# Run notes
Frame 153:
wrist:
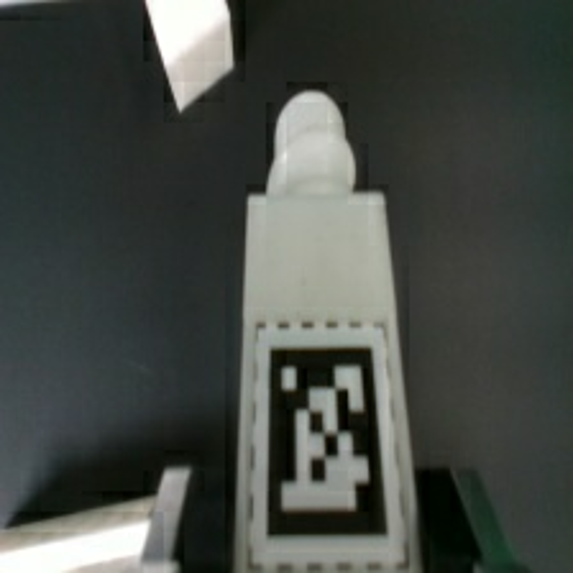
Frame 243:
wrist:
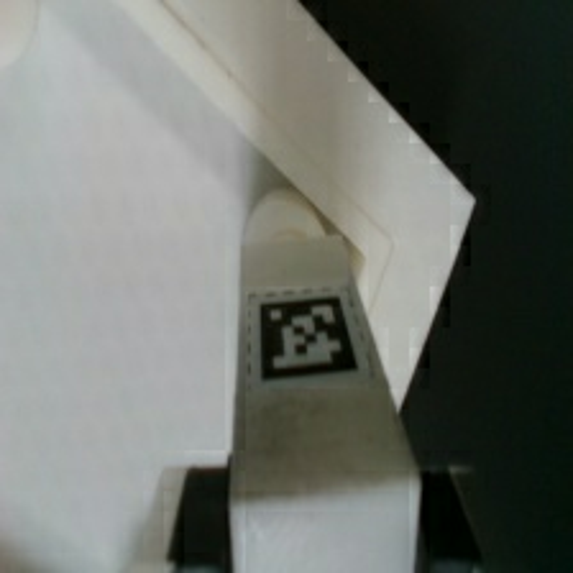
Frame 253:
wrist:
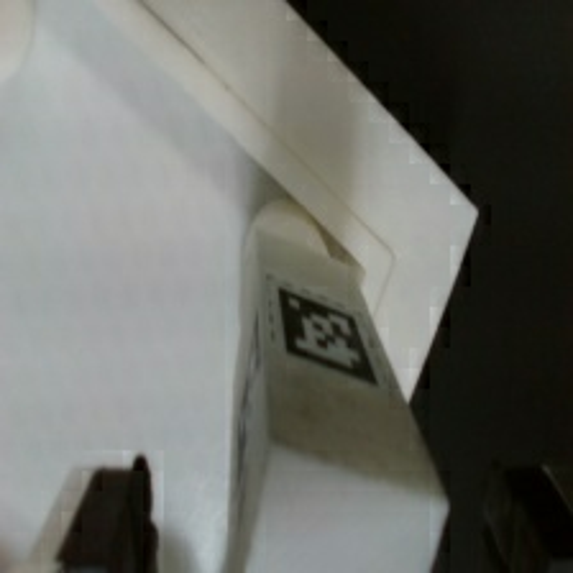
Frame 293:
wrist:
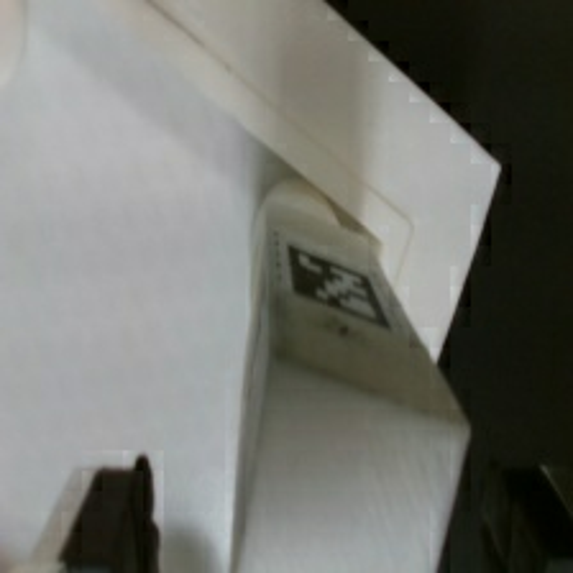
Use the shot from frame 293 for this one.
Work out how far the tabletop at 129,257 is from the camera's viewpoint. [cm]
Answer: 14.8 centimeters
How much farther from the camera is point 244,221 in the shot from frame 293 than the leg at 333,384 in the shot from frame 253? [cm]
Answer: 7.1 centimeters
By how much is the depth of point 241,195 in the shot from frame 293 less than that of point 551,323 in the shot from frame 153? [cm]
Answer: 5.8 centimeters
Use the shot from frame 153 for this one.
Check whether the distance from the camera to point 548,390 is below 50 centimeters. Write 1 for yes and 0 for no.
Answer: 1
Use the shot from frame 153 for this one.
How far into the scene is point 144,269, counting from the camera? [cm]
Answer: 19.1 centimeters
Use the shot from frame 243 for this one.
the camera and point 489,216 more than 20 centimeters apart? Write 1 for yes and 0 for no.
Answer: 0
